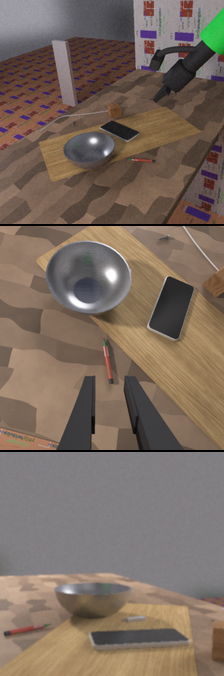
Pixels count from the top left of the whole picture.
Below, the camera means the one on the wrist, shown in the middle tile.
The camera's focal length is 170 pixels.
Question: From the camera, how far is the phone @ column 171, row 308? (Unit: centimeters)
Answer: About 39.5 cm from the camera.

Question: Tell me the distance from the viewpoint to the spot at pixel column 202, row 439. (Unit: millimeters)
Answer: 331 mm or so.

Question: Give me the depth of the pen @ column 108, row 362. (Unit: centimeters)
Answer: It's about 33.4 cm away.

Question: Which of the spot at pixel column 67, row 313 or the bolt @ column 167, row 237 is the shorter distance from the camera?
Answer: Pretty sure it's the spot at pixel column 67, row 313.

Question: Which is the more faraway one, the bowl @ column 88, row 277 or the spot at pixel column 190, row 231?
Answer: The spot at pixel column 190, row 231, by depth.

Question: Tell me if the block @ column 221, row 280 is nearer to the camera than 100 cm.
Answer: Yes.

